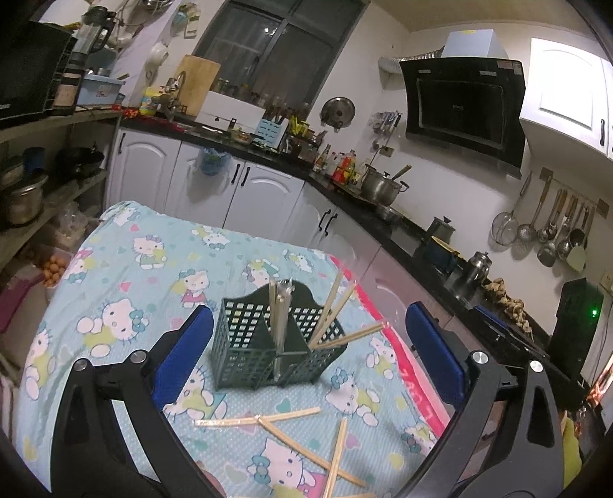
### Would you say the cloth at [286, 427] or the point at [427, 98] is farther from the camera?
point at [427, 98]

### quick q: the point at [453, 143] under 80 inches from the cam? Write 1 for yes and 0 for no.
1

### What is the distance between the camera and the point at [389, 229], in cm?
95.0

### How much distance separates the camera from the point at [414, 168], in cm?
143.3

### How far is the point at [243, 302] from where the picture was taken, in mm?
304

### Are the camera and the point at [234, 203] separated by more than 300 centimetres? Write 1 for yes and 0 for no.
0

